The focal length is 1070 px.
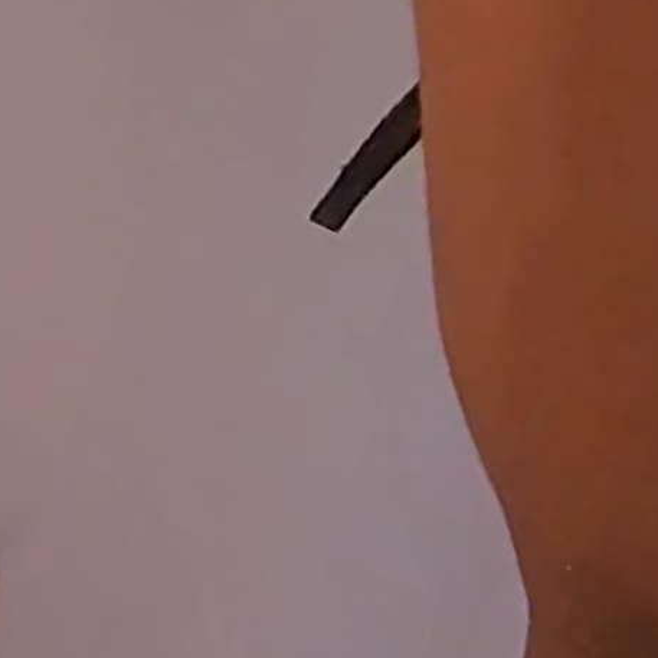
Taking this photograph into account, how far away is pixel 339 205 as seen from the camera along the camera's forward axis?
11.61 inches

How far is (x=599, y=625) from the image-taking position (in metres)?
0.236

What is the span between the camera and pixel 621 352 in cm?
22.8

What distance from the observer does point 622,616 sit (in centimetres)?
23.2

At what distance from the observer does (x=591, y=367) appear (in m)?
0.232
